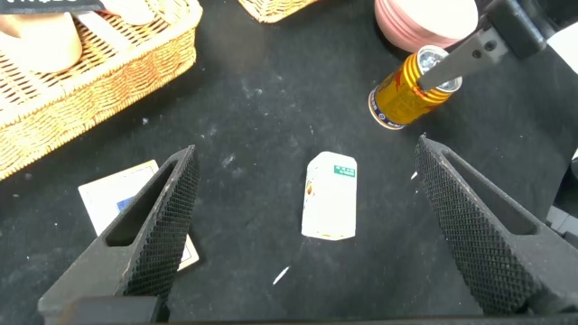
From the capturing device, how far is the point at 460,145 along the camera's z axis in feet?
1.353

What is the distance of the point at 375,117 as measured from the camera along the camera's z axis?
380mm

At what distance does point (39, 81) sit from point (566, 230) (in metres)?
0.735

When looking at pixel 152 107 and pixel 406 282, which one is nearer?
pixel 152 107

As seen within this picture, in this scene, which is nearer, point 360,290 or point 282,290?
point 282,290

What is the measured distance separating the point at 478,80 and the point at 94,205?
1.822ft

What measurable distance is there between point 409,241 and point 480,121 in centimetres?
24.5

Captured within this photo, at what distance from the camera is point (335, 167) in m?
0.290

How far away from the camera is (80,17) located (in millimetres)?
272

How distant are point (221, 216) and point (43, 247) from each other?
0.141m

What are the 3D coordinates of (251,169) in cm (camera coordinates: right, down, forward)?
(-3.3, 0.8, 30.4)

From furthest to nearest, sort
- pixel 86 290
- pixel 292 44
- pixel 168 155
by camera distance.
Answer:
pixel 292 44 > pixel 168 155 > pixel 86 290

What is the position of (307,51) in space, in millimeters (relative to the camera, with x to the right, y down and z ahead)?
(32, -143, 381)

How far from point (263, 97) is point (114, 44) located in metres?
0.157

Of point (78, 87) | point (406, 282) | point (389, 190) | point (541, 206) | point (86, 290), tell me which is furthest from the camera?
point (541, 206)

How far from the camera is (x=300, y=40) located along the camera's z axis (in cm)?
38.4

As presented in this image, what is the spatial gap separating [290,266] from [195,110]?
7.31 inches

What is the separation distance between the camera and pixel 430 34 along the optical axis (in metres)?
0.375

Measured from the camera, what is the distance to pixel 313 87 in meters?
0.365

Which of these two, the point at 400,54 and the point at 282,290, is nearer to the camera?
the point at 282,290

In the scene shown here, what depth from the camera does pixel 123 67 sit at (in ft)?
0.765

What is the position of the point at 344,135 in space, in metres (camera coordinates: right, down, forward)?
(0.075, -0.031, 0.356)

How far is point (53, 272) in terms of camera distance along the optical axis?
22.5 cm
